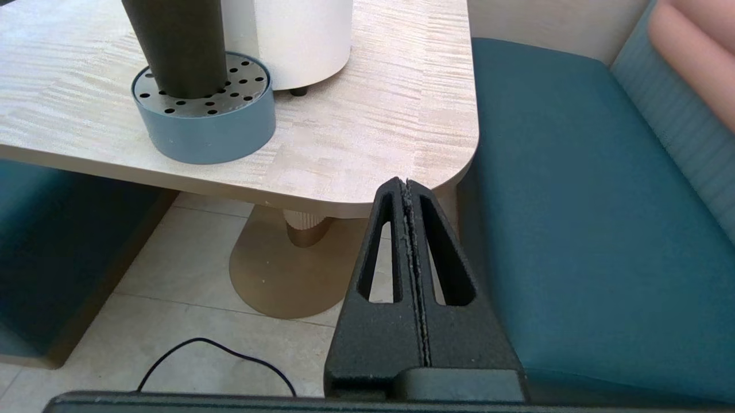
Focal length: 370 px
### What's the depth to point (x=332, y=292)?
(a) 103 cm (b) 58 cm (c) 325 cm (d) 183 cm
(a)

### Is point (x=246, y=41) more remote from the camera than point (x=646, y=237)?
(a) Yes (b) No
(b)

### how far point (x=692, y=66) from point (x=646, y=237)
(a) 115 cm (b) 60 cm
(b)

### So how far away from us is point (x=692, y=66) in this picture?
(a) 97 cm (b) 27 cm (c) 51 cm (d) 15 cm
(a)

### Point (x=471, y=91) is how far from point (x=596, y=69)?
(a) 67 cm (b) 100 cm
(b)

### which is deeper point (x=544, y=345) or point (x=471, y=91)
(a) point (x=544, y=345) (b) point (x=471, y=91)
(a)

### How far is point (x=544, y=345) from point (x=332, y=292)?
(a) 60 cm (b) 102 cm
(a)

